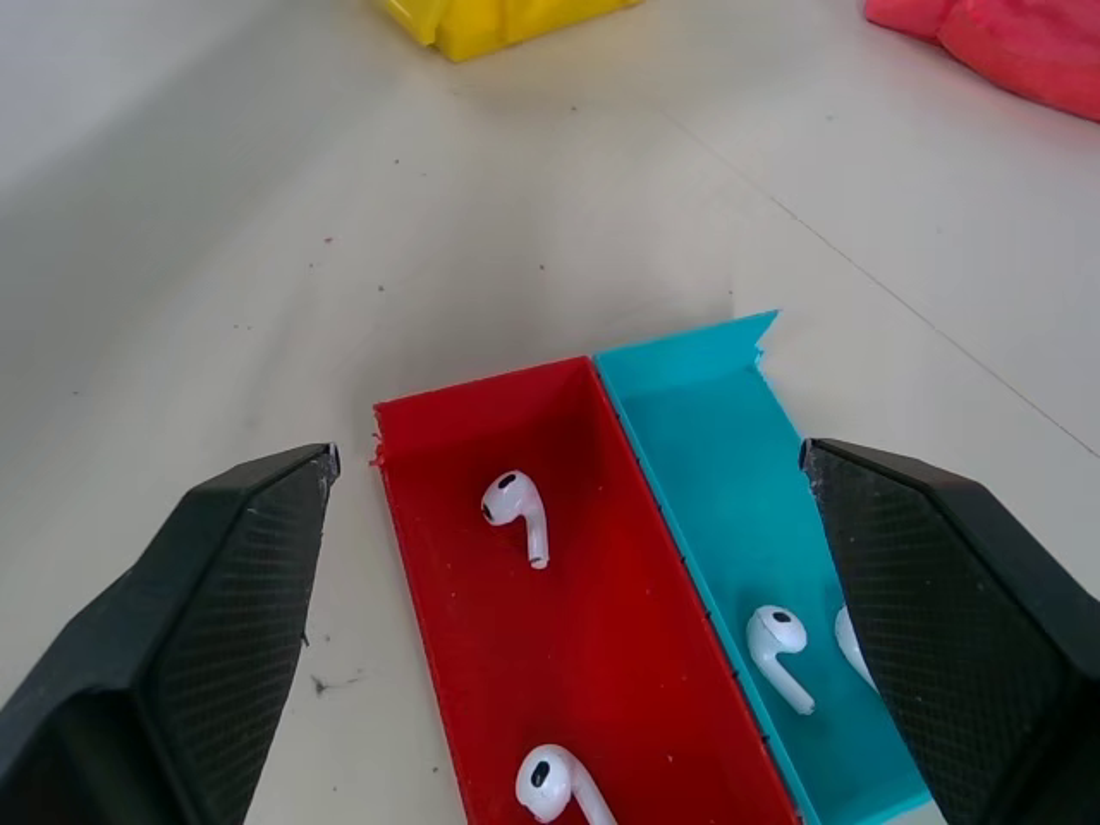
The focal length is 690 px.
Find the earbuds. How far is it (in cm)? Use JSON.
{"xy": [516, 511], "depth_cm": 21.8}
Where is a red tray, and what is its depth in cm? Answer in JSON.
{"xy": [550, 652], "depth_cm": 20.4}
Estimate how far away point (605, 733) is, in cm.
19.3
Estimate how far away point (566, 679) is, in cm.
20.0
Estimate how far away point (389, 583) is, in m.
0.22
